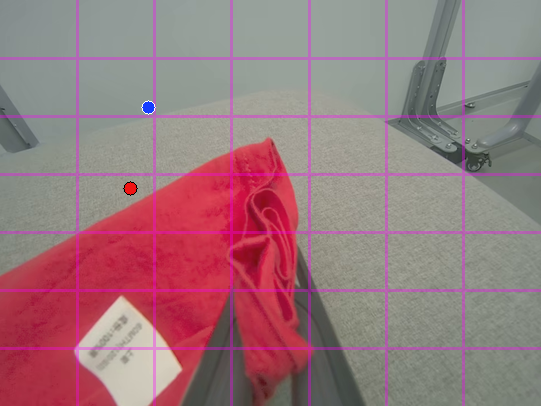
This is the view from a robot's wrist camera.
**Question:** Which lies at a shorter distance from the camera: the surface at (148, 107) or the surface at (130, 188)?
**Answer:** the surface at (130, 188)

